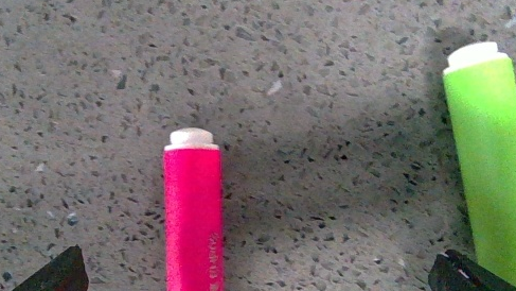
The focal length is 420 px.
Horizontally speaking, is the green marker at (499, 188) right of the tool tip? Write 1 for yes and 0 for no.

1

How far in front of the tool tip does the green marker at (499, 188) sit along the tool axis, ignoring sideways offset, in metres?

0.009 m

